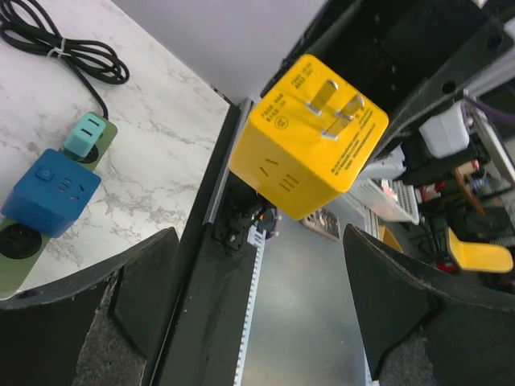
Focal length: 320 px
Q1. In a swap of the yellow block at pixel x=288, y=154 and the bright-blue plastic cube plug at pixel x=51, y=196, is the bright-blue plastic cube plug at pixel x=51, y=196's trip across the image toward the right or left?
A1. right

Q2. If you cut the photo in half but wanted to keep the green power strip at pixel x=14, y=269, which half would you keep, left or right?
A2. left

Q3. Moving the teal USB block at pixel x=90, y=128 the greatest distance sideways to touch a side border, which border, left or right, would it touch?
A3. right

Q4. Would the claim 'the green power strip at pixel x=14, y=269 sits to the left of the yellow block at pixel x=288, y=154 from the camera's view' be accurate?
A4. yes

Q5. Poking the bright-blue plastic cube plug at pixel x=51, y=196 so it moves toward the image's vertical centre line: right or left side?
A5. left

